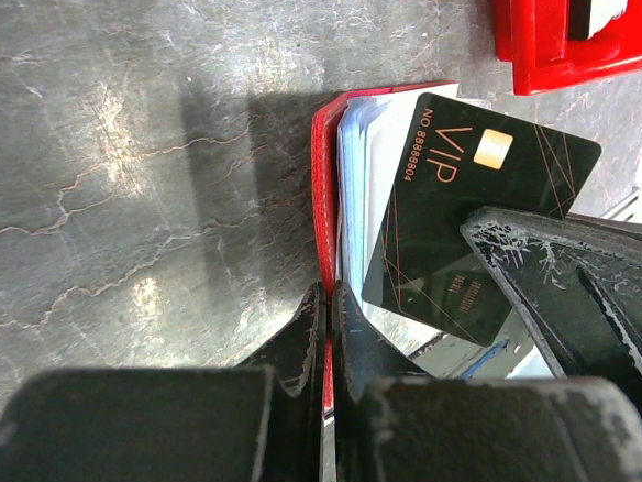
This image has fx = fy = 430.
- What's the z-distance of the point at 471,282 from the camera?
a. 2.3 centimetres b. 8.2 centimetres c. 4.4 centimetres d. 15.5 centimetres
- d.
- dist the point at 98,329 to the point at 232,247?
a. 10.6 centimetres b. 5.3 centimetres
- b.
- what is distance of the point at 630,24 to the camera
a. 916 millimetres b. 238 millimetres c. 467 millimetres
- b.
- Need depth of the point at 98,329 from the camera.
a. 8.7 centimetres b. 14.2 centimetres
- b.
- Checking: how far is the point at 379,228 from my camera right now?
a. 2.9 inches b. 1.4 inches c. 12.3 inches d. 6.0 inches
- d.
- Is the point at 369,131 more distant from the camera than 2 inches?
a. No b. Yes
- b.
